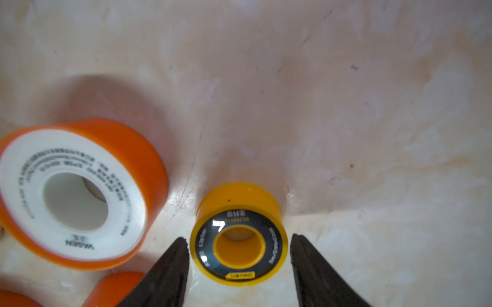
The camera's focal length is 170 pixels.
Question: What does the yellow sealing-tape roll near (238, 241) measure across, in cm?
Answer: It's about 5.0 centimeters across.

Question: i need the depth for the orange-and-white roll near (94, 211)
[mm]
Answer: About 97 millimeters.

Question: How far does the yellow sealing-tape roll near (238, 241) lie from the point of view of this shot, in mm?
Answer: I'd say 111 millimeters.

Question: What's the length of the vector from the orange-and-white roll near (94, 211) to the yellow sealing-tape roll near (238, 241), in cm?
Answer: Straight line: 8.5 centimeters.

